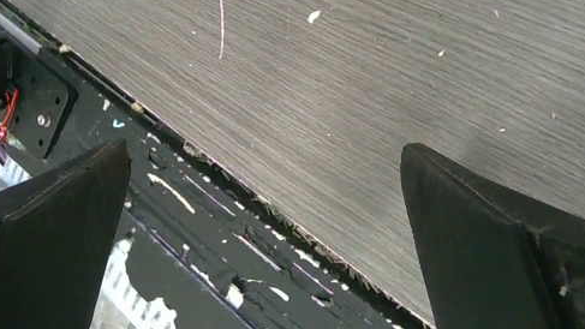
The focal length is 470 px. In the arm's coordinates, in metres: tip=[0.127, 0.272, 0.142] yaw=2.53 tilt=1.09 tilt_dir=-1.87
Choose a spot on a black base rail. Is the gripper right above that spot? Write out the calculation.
Black base rail: pixel (204, 222)
Spot straight below the gripper: (386, 153)
Gap right in the image ≈ -0.126 m
Gap up in the image ≈ -0.045 m
Image right, in the arm's axes = (cos(yaw), sin(yaw)) = (cos(2.53), sin(2.53)) = (-0.819, 0.574)
Image up, in the arm's axes = (-sin(yaw), cos(yaw)) = (-0.574, -0.819)
Move = gap right × image right + gap up × image up = -0.126 × (-0.819, 0.574) + (-0.045) × (-0.574, -0.819) = (0.129, -0.035) m
Goal = tip + move = (0.127, 0.272) + (0.129, -0.035) = (0.256, 0.237) m
Distance to move = √(0.129² + (-0.035)²) = 0.134 m
Lined up (within 0.02 m)? 0.134 ≥ 0.02, so no
